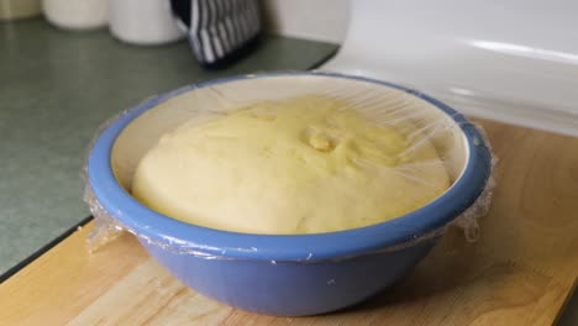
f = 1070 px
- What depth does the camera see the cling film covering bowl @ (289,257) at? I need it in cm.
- 72.1 cm.
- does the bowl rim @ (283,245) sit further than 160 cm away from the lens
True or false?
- False.
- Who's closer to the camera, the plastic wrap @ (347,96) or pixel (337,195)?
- Pixel (337,195).
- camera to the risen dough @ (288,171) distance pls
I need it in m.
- 0.798 m.
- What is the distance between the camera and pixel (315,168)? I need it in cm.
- 80.3 cm.
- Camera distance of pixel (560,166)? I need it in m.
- 1.037 m.
